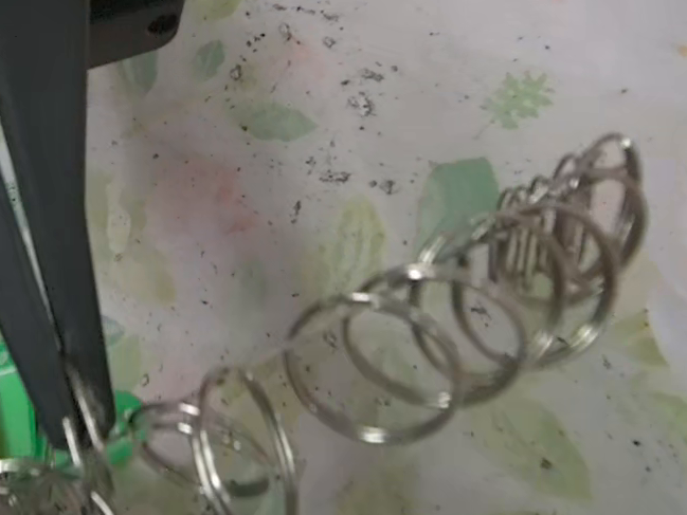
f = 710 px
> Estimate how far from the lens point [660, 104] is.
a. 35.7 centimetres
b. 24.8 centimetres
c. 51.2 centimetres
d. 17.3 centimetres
a.
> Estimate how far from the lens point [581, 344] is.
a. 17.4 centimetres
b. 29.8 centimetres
b.
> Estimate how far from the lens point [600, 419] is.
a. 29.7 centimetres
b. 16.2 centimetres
a.
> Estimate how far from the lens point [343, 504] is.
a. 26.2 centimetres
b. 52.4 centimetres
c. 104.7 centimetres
a.
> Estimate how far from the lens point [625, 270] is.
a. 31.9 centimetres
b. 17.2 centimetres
a.
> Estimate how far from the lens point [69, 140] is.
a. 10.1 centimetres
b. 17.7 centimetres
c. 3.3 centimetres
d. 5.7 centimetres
a.
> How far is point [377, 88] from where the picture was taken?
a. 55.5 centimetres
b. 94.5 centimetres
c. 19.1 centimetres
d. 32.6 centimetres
d.
